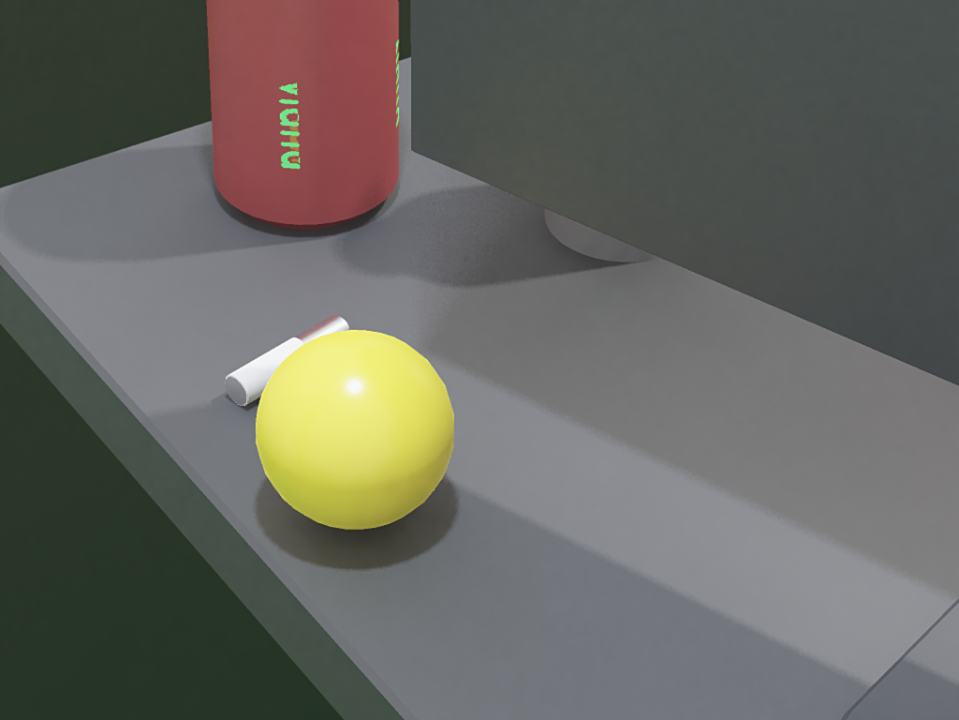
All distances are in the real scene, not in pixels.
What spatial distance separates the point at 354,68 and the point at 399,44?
483 mm

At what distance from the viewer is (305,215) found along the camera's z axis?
1.067 metres

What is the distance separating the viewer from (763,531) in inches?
37.70

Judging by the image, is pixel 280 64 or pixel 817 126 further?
pixel 280 64

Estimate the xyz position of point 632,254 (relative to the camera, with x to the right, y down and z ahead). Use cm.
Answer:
(4.9, -3.4, 106.3)

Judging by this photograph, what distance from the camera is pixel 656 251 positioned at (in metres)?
0.925

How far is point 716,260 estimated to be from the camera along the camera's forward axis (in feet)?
2.992

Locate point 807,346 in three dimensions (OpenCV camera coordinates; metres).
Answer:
(0.102, -0.004, 1.030)

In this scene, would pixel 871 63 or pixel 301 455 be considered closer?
pixel 871 63

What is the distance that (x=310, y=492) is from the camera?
3.046 feet

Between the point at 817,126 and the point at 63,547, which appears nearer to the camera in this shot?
the point at 817,126

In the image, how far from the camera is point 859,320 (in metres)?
0.890

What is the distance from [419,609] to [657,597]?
67 mm

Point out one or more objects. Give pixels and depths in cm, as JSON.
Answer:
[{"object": "ball", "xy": [355, 429], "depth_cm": 91.9}]

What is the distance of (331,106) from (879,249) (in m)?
0.234

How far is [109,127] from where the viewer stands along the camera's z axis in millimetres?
1454

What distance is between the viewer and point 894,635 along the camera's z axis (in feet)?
3.025

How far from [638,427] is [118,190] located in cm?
20.8
